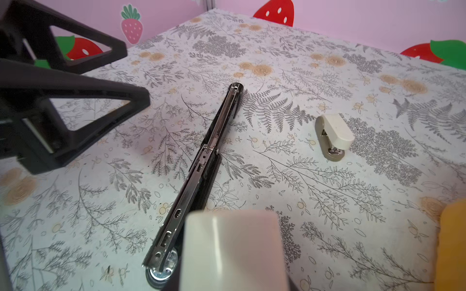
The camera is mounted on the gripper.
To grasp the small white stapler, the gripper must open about 4.3cm.
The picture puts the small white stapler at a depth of 21.0cm.
